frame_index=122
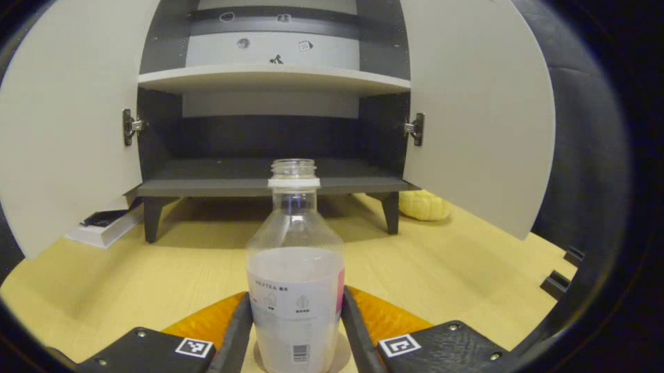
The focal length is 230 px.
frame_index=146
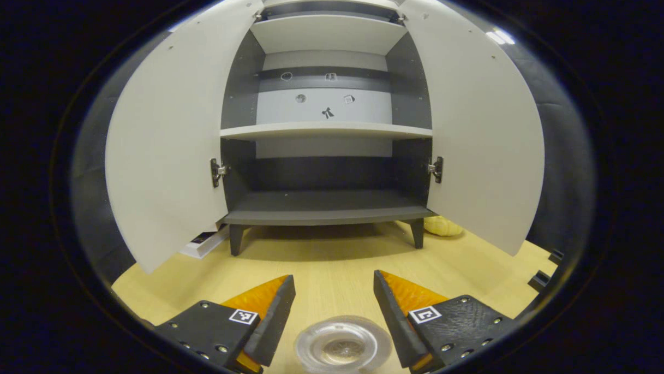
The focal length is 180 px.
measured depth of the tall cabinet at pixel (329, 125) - 31.1 cm.
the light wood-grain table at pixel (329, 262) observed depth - 37.4 cm.
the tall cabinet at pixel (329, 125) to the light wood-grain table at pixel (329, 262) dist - 33.8 cm.
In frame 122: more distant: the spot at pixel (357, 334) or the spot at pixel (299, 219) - The spot at pixel (299, 219).
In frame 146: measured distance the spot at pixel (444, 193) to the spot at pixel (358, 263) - 26.1 cm.
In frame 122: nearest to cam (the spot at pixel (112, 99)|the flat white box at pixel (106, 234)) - The spot at pixel (112, 99).
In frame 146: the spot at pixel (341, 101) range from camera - 56.8 cm.
